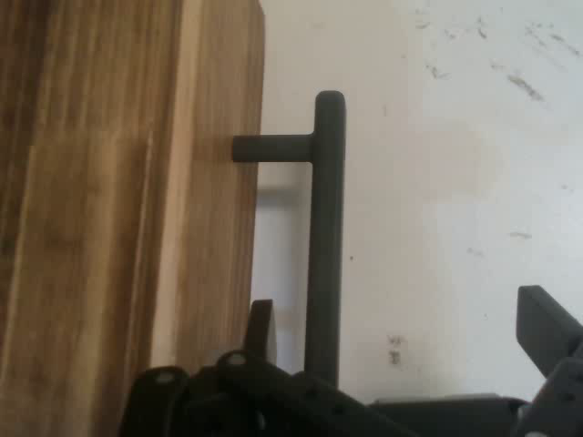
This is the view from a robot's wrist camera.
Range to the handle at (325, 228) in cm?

26.7

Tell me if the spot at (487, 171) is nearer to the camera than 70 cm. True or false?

True

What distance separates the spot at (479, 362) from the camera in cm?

29.4

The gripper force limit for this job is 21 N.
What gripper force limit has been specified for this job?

The specified gripper force limit is 21 N.

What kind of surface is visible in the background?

A pale, scuffed surface

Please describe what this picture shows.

A dark bar handle is attached to a piece of brown wooden furniture, with black gripper parts at the lower edge of the view and a pale, marked surface behind.

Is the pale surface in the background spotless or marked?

It is marked with dark scuffs and specks.

